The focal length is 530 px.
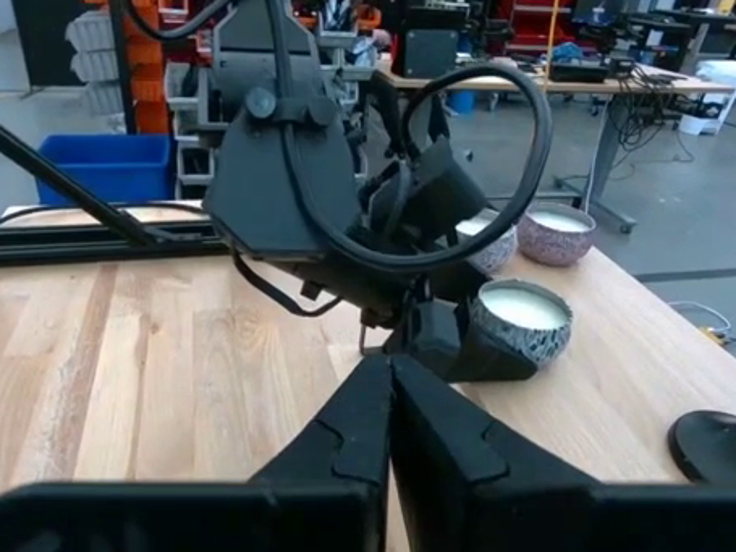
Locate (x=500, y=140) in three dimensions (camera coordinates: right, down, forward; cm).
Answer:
(103.8, -107.3, 421.8)

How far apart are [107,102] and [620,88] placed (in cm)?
260.2

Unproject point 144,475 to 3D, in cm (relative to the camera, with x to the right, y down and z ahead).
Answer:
(-18.1, 16.1, 40.6)

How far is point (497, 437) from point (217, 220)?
170 millimetres

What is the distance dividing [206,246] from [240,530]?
0.70 m

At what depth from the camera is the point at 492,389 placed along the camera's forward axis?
32.1 cm

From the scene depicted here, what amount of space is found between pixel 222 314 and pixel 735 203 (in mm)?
4089

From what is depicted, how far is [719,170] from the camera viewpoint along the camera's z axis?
424.3cm

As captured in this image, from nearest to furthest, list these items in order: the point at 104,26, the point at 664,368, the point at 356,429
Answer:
1. the point at 356,429
2. the point at 664,368
3. the point at 104,26

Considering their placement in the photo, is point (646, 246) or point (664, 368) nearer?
point (664, 368)

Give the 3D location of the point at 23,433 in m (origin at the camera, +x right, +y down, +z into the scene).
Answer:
(-0.299, 0.136, 0.427)

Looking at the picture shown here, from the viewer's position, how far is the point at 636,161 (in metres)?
4.29

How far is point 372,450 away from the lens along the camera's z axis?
6.5 centimetres

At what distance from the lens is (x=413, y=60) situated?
2.31 metres

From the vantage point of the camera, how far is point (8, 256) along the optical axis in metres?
0.63

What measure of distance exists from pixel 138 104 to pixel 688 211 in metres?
3.36

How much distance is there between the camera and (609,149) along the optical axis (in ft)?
10.02

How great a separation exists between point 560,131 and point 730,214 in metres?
1.52

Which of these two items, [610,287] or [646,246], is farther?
[646,246]

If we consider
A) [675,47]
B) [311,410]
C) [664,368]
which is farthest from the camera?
[675,47]

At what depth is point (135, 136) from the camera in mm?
2428

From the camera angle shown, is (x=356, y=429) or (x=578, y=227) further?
(x=578, y=227)

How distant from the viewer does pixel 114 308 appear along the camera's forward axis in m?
0.59
